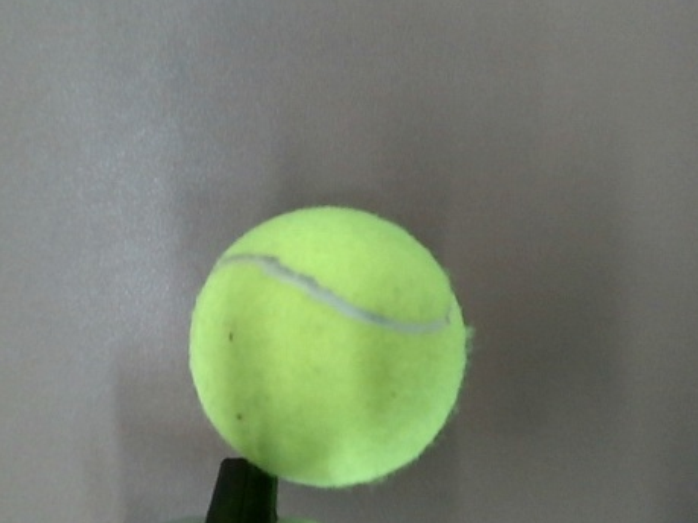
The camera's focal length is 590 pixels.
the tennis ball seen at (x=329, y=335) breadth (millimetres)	62
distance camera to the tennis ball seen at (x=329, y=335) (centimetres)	12
